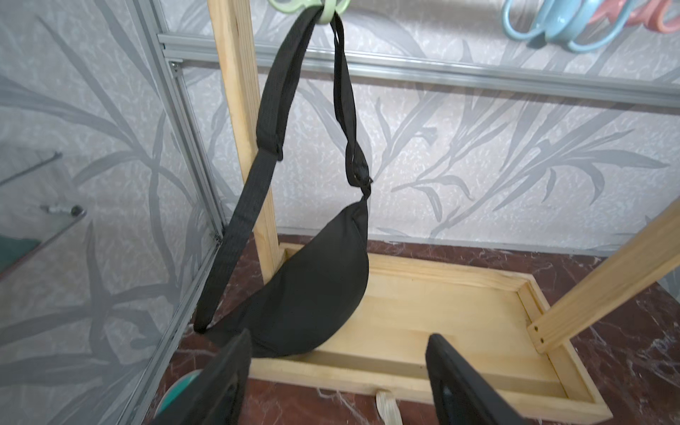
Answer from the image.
1. Point (x=566, y=75) closer than point (x=561, y=255)?
1: No 2: Yes
2
2. Say the depth of point (x=514, y=300).
1: 97.0 centimetres 2: 53.2 centimetres
2
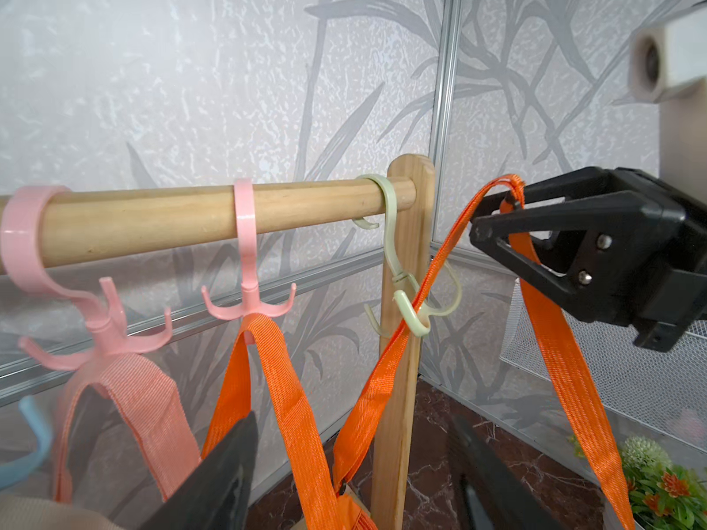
3. Point (x=102, y=236) closer than point (x=416, y=278)?
1: No 2: Yes
2
4. Say the depth of point (x=648, y=156).
1: 13.5 centimetres 2: 26.6 centimetres 3: 52.1 centimetres 4: 102.2 centimetres
3
